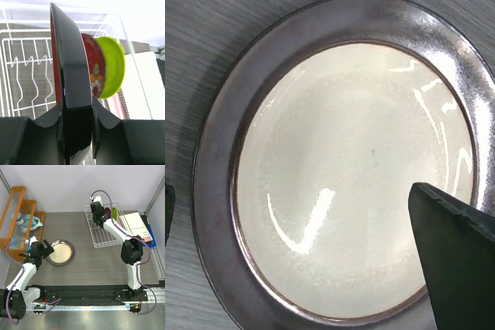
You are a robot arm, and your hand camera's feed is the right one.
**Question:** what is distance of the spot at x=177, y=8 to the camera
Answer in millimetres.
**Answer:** ~200 mm

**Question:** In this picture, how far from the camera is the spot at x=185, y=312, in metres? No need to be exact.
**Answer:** ~0.22 m

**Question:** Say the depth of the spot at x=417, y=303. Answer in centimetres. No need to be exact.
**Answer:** ~27 cm

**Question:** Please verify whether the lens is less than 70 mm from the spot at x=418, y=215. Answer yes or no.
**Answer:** no

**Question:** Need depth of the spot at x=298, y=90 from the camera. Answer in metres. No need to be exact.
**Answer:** ~0.22 m

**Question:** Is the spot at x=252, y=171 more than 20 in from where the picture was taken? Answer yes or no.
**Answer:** no

